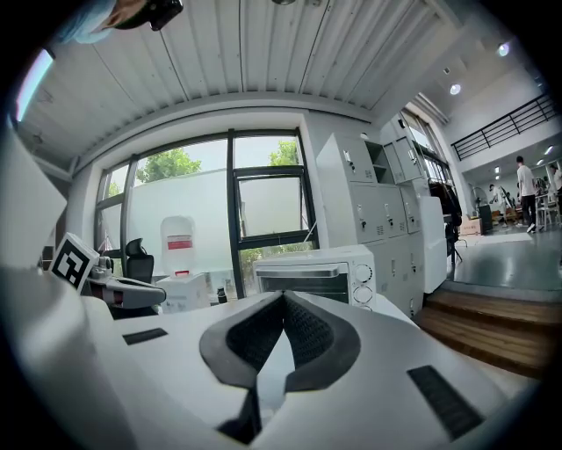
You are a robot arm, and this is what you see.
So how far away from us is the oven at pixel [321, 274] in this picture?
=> 34.6 cm.
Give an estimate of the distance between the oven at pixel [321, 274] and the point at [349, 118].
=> 235.4 cm.
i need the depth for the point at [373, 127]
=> 165.2 cm.
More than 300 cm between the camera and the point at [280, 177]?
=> No.
